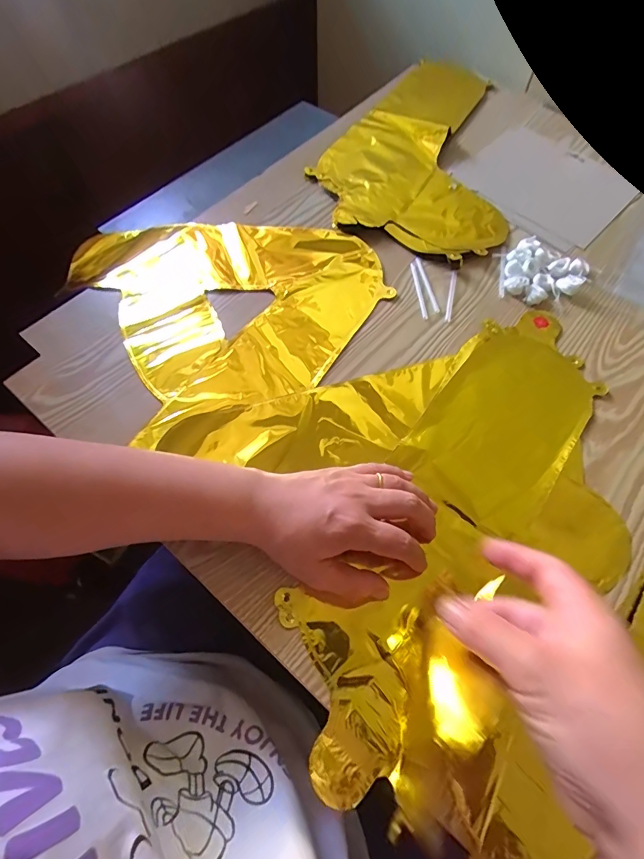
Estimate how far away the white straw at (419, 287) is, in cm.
45.7
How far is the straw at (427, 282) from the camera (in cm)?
46.2
